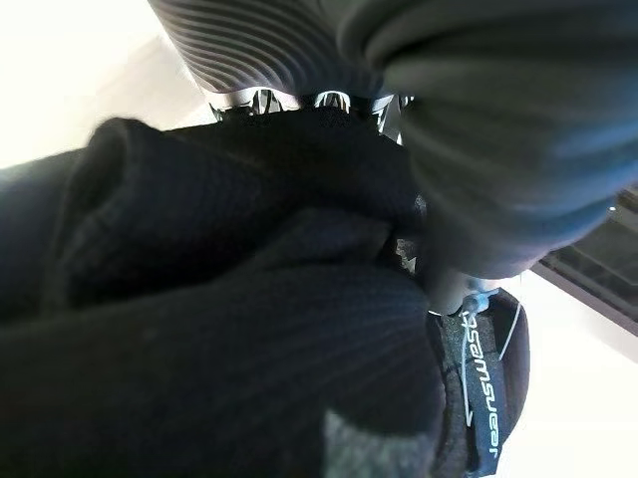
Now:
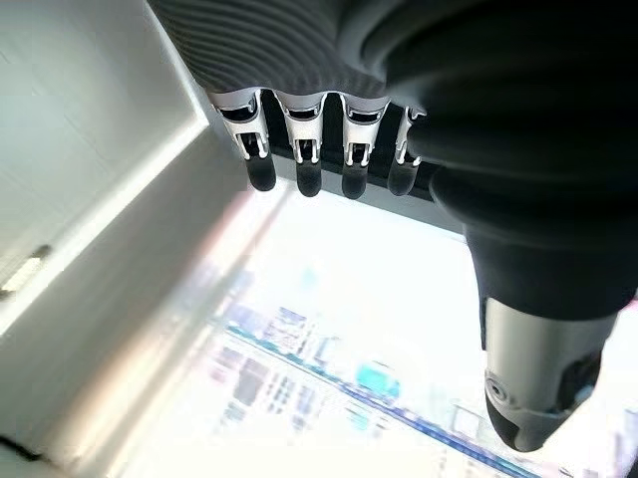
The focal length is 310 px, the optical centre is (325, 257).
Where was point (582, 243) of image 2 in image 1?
on the gripper
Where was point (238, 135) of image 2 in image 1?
moved
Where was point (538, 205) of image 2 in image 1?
on the gripper
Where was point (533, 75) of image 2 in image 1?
on the gripper
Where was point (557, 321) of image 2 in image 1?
on the gripper
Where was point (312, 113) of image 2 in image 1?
on the gripper
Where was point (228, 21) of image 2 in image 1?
on the gripper
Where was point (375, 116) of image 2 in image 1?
on the gripper
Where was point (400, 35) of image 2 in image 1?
on the gripper
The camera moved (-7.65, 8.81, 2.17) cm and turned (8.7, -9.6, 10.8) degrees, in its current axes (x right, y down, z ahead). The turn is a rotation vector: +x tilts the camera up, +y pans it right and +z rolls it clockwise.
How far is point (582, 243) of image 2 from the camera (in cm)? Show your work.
In image 1: it moves with the camera, so can't triangulate
Depth by eye ≈ 5.0 cm
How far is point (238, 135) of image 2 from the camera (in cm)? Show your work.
In image 1: it moved, so can't triangulate
Depth by eye ≈ 13.9 cm
